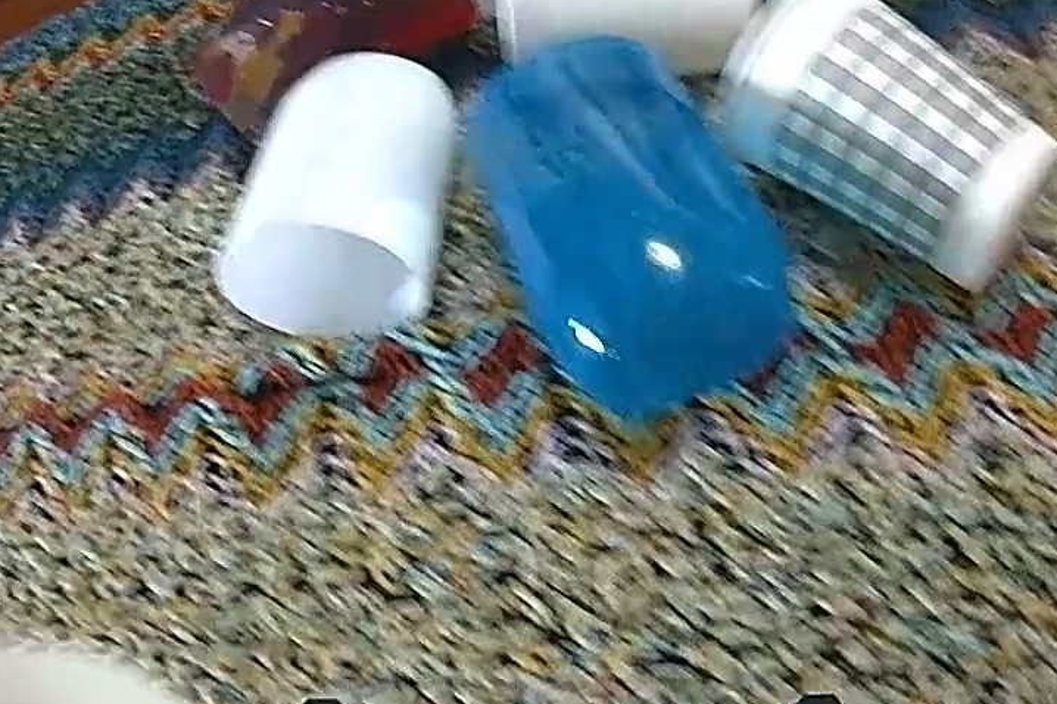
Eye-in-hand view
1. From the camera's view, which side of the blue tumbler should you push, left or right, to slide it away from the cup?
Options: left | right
right
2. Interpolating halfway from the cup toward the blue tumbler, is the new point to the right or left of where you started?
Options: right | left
left
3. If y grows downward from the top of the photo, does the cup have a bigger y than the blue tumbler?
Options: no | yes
no
